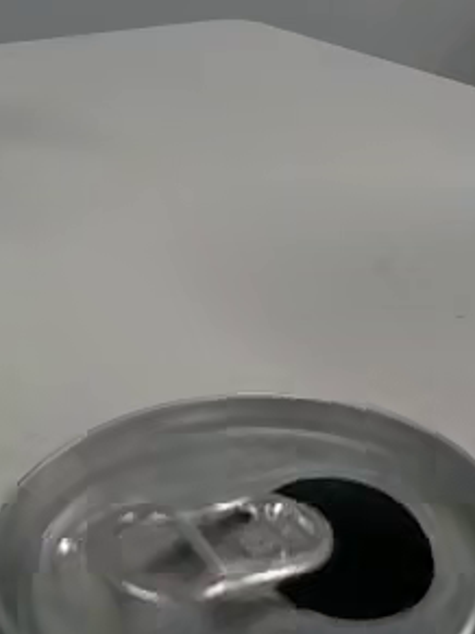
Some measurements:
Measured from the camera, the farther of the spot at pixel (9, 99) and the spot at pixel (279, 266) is the spot at pixel (9, 99).
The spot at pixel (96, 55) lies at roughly seventy-seven centimetres from the camera.
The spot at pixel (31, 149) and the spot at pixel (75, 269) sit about eighteen centimetres from each other.
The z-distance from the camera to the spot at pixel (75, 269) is thirty-eight centimetres.
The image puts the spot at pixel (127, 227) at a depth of forty-three centimetres.
